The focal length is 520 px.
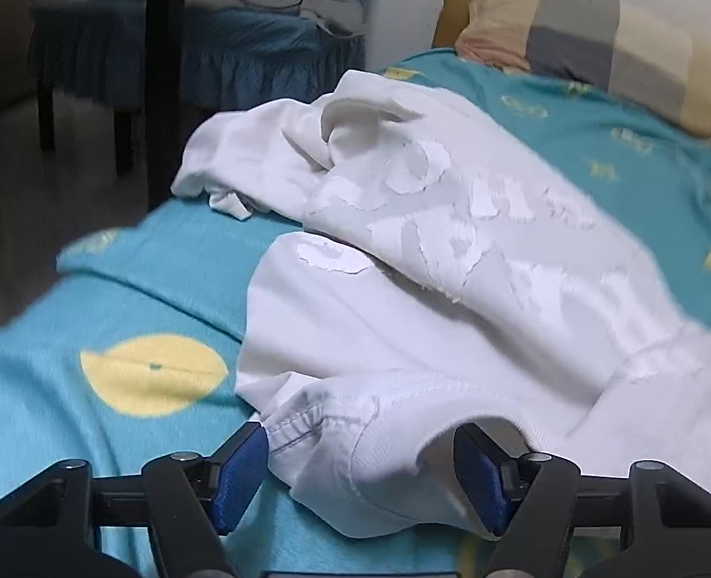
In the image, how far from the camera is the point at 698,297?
361mm

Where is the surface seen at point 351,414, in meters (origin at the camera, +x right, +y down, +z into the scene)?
(-0.001, 0.037, 0.148)

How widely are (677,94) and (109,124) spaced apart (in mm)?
1462

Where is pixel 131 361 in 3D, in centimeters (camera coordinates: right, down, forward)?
(-10.5, 3.3, 22.5)

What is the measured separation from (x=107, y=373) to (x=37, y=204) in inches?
41.56

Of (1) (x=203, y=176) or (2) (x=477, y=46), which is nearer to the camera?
(1) (x=203, y=176)

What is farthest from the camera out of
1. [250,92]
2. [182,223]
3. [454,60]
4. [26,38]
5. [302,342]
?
[26,38]

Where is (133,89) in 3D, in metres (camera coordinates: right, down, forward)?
(-0.479, -0.433, 0.981)

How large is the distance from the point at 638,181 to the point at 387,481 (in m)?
0.57

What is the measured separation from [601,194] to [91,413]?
0.50m

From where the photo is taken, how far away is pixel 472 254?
22.3 cm

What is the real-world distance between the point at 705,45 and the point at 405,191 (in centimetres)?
101.0

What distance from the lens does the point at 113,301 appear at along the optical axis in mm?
260

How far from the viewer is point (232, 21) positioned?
895mm

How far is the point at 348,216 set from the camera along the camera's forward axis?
0.851 ft

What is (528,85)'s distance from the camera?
77.7cm

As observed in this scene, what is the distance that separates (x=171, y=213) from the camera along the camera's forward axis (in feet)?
1.15

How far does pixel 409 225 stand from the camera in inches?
9.59

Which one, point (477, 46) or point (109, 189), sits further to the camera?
point (109, 189)

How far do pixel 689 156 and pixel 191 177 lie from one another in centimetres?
78.6

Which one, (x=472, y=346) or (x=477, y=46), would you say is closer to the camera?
(x=472, y=346)

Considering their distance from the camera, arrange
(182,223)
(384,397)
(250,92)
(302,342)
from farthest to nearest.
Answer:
(250,92) > (182,223) > (302,342) > (384,397)

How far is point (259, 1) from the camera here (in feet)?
3.06
